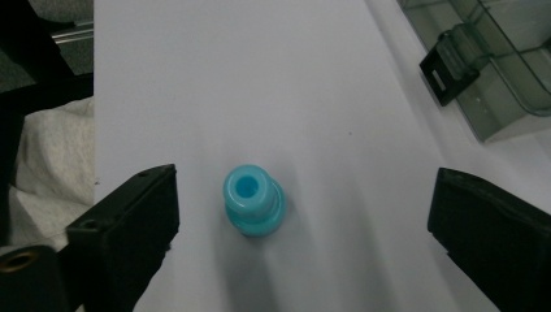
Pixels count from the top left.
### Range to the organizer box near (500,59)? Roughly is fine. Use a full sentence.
The z-distance from the camera to the organizer box near (500,59) is 11 cm.

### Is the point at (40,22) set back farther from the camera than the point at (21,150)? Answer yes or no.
yes

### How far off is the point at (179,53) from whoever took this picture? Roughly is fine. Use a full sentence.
Relative to the camera, the point at (179,53) sits at a depth of 17 cm.

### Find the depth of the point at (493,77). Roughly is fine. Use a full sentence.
The range from the camera to the point at (493,77) is 12 cm.

